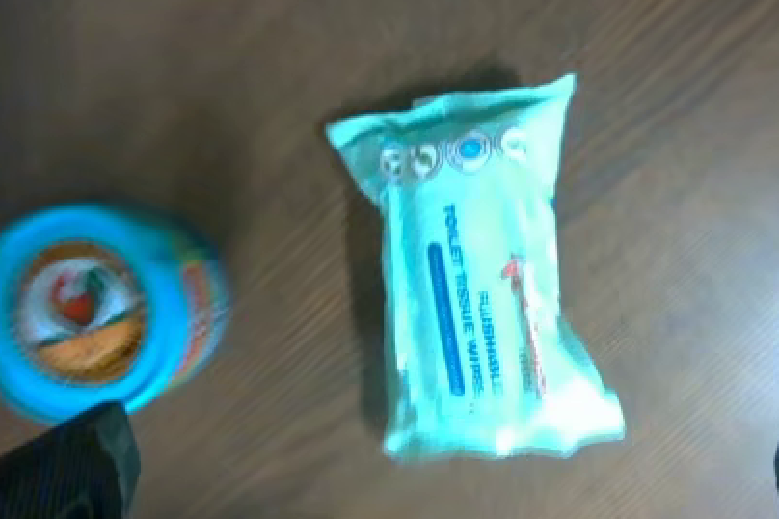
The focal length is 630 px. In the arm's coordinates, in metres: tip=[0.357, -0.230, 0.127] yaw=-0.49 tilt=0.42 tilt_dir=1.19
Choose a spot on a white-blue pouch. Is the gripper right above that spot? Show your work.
White-blue pouch: pixel (496, 392)
Where the gripper would land: (477, 312)
Gap right in the picture ≈ 0.006 m
Gap up in the picture ≈ -0.025 m
Picture right, in the arm's axes = (cos(yaw), sin(yaw)) = (cos(-0.49), sin(-0.49)) = (0.882, -0.471)
Picture up, in the arm's axes = (-sin(yaw), cos(yaw)) = (0.471, 0.882)
Move = gap right × picture right + gap up × picture up = 0.006 × (0.882, -0.471) + (-0.025) × (0.471, 0.882) = (-0.006, -0.025) m
New position = tip + move = (0.357, -0.230) + (-0.006, -0.025) = (0.351, -0.255) m
Distance to move = √((-0.006)² + (-0.025)²) = 0.026 m
Lined up (within 0.02 m)? 0.026 ≥ 0.02, so no
